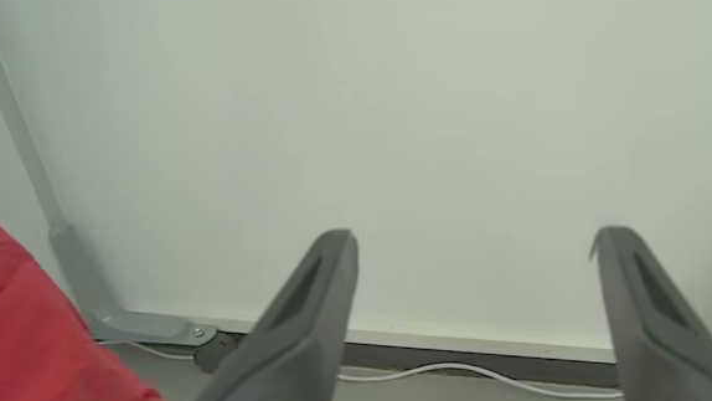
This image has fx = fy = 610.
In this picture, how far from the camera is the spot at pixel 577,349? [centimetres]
68.6
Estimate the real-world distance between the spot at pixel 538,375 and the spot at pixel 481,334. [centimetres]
8.4
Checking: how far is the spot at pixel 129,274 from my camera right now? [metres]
0.885
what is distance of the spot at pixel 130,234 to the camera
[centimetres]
84.8
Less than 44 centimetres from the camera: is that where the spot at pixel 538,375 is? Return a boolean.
false
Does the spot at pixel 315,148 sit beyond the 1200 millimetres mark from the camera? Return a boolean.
false
